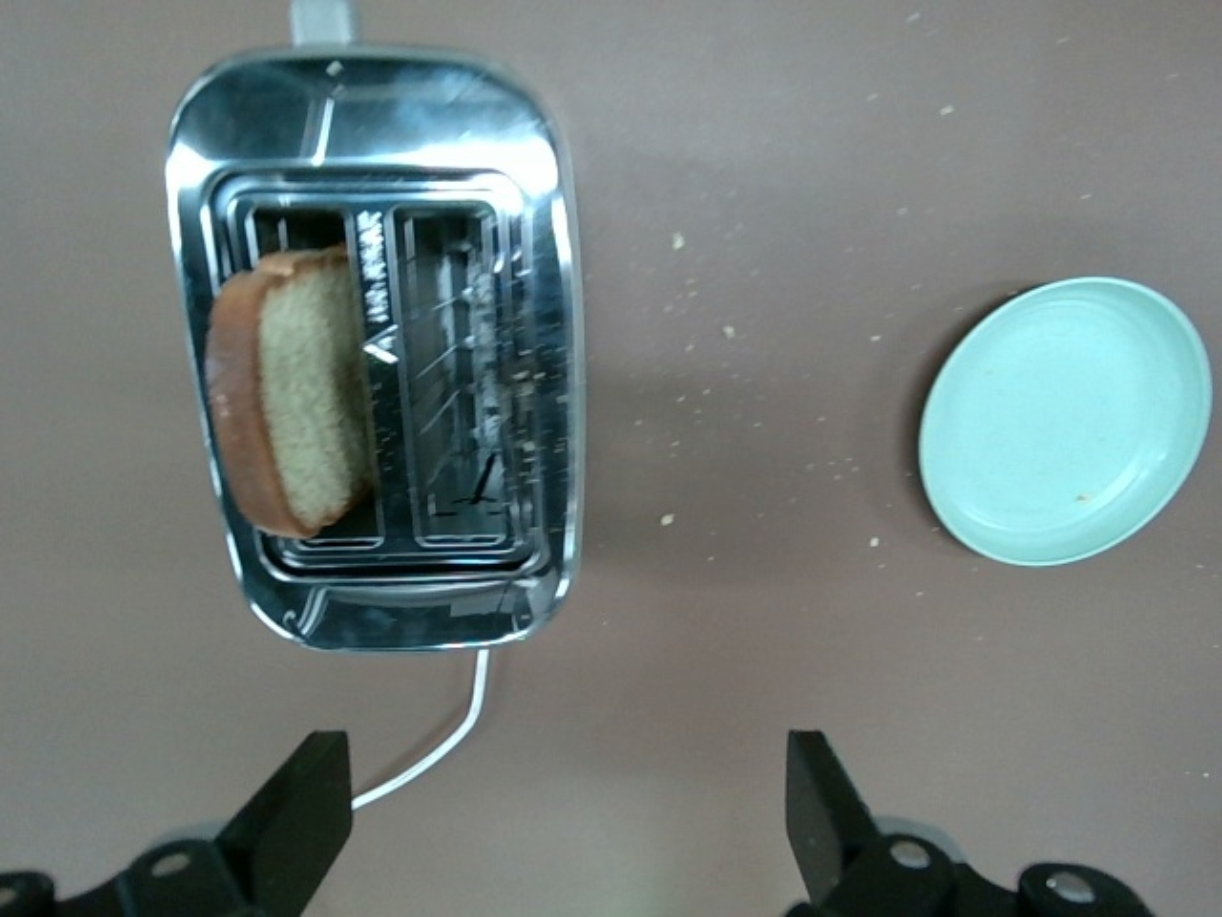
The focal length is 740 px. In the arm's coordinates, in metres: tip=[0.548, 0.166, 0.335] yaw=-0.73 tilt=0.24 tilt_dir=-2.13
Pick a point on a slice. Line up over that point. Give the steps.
Slice: at (281, 363)
Where the gripper would land: (576, 492)
Gap right in the image ≈ -0.103 m
Gap up in the image ≈ 0.065 m
Image right, in the arm's axes = (cos(yaw), sin(yaw)) = (cos(-0.73), sin(-0.73)) = (0.745, -0.667)
Image up, in the arm's axes = (-sin(yaw), cos(yaw)) = (0.667, 0.745)
Move = gap right × image right + gap up × image up = -0.103 × (0.745, -0.667) + 0.065 × (0.667, 0.745) = (-0.033, 0.117) m
Target = tip + move = (0.548, 0.166) + (-0.033, 0.117) = (0.515, 0.283) m
Distance to move = √((-0.033)² + 0.117²) = 0.122 m
Lined up to begin with (within 0.02 m)? 0.122 ≥ 0.02, so no
